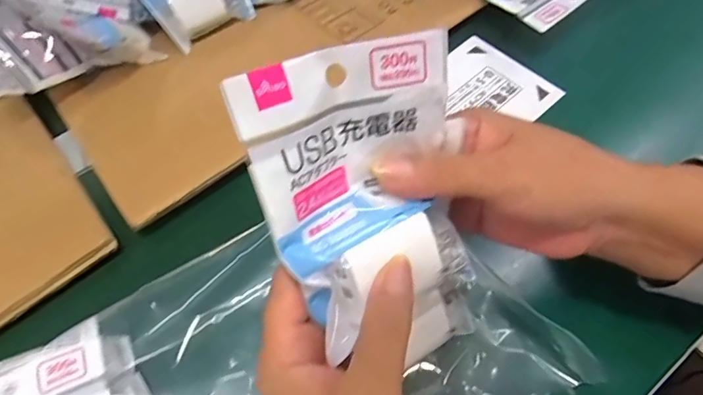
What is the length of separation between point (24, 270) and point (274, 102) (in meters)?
0.27

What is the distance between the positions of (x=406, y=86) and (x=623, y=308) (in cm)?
22.5

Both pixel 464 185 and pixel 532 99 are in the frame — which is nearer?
pixel 464 185

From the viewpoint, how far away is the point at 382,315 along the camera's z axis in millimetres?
190

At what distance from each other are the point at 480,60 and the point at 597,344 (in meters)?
0.27

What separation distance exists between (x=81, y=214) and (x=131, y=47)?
0.533ft

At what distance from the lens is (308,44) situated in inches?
17.43

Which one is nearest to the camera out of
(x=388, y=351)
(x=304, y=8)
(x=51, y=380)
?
(x=388, y=351)

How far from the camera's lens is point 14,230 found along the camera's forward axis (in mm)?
349

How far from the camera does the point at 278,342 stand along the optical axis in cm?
20.2

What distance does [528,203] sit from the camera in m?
0.21

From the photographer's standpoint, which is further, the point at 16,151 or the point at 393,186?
the point at 16,151

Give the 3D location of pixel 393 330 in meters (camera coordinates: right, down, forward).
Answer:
(0.017, 0.054, 0.189)

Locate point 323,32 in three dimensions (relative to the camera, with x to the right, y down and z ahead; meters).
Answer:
(-0.027, -0.157, 0.448)

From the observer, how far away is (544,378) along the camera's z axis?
0.29 meters

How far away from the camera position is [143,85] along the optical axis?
424 mm

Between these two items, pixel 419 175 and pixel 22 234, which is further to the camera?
pixel 22 234

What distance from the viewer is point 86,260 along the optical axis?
0.34 meters

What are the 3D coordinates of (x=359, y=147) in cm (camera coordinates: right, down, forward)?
(0.3, -2.3, 21.4)

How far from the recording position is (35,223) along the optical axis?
1.158ft

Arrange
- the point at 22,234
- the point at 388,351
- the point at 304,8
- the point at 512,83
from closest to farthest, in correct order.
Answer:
the point at 388,351 → the point at 22,234 → the point at 512,83 → the point at 304,8

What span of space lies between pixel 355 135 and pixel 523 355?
0.19 metres

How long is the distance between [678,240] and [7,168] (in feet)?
1.53
